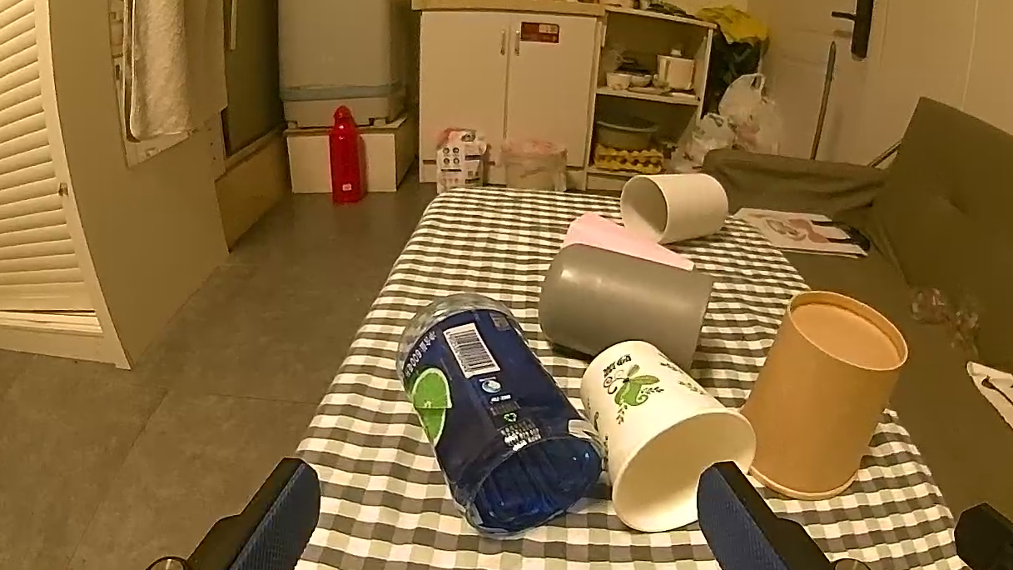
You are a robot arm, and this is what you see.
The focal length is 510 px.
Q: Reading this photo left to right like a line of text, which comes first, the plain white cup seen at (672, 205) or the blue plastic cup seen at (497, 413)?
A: the blue plastic cup
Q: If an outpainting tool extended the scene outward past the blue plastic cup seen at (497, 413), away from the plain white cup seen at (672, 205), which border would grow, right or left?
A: left
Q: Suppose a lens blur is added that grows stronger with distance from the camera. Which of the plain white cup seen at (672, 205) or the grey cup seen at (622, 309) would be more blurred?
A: the plain white cup
